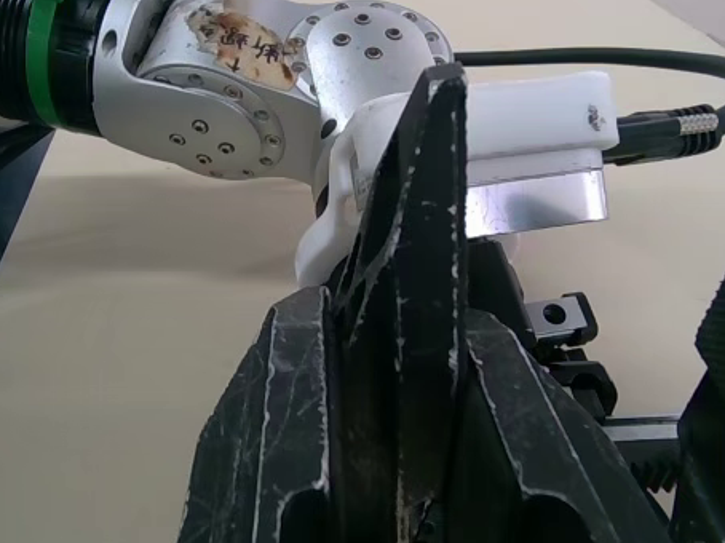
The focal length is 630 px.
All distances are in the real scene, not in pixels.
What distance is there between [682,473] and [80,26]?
0.663ft

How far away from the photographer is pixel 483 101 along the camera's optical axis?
0.335ft

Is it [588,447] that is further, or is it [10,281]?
[10,281]

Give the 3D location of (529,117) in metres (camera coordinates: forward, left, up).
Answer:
(0.103, -0.027, 0.025)

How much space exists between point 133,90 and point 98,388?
9.6cm

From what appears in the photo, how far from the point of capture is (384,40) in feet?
0.644

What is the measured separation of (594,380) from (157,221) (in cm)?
19.9

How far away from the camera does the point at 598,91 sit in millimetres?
106

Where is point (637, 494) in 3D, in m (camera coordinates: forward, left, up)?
(0.062, -0.026, -0.021)

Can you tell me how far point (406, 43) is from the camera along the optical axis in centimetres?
19.6

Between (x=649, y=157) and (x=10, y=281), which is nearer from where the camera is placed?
(x=649, y=157)

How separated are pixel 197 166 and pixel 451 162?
0.553 feet

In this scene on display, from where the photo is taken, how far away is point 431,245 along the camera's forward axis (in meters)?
0.068

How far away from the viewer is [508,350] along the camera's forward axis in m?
0.076

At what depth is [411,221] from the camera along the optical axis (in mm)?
68

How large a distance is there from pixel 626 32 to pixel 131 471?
38.2 centimetres

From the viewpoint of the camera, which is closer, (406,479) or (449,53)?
(406,479)

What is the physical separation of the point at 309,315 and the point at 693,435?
60 millimetres

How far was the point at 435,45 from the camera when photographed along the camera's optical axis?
7.90 inches

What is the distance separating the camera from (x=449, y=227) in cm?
6.8

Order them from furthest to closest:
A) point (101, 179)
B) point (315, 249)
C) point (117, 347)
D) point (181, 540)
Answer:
point (101, 179), point (117, 347), point (315, 249), point (181, 540)

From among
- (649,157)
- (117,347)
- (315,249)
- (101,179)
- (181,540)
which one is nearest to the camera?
(181,540)

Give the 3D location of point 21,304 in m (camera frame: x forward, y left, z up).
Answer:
(0.230, 0.126, -0.012)
